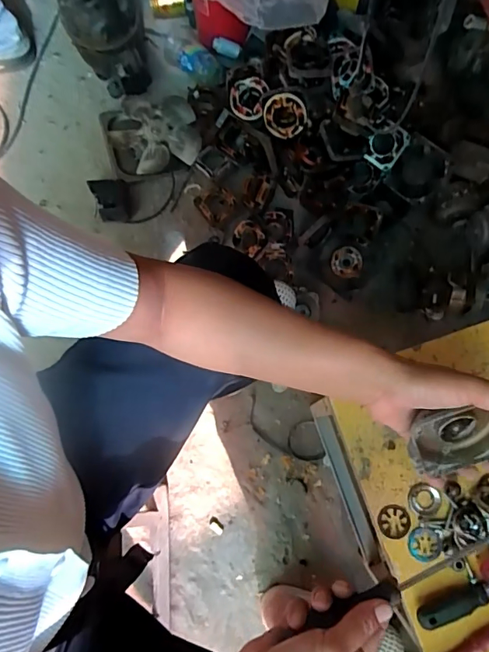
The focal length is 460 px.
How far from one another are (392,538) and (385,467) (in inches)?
2.73

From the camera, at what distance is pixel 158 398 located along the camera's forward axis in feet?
1.55

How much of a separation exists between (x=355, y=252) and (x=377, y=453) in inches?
21.68

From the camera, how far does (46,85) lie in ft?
3.47

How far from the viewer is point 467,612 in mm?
417

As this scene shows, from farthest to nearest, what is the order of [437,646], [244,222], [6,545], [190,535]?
[244,222] → [190,535] → [437,646] → [6,545]

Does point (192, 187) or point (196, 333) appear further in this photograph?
point (192, 187)

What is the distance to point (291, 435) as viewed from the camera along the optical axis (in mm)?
896

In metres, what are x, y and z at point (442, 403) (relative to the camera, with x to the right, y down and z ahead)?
(0.160, 0.064, 0.361)

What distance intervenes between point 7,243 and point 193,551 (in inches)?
30.00

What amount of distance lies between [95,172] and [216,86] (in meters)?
0.33

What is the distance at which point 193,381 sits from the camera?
47.0cm

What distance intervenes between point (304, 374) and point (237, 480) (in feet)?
1.82

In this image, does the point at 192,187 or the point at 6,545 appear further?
the point at 192,187

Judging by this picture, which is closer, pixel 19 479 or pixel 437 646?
pixel 19 479

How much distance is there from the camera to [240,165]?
972mm

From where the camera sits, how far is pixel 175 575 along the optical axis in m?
0.84

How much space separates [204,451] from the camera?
0.90 m

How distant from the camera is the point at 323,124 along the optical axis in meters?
0.89

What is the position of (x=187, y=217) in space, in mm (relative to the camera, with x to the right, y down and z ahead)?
(-116, -221, 990)

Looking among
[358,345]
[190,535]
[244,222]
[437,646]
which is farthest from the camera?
[244,222]

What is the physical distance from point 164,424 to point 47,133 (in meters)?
0.82

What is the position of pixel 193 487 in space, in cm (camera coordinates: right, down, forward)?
(-9.6, 31.6, 87.8)
